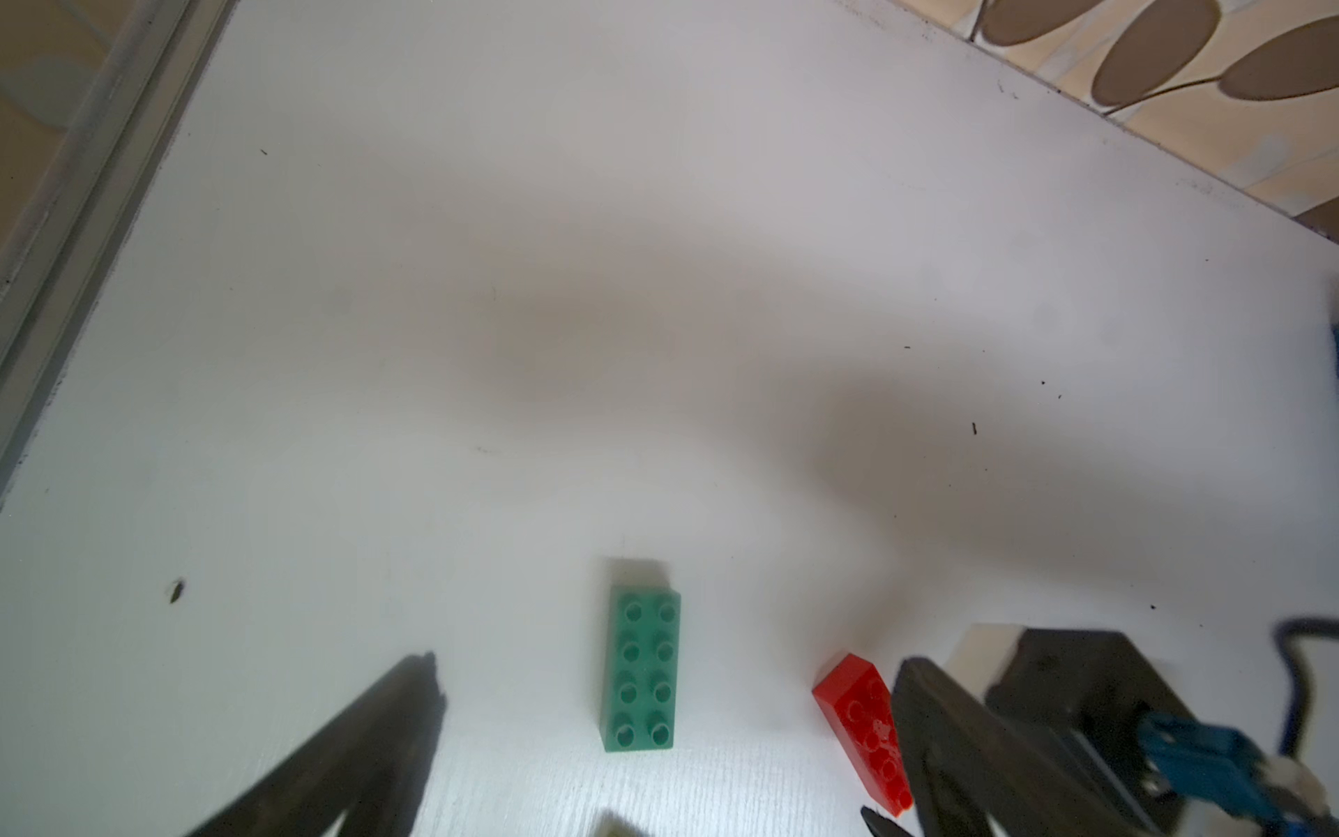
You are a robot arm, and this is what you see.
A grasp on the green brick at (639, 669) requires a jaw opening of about 33 millimeters.
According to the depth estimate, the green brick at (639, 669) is 215 millimeters from the camera.
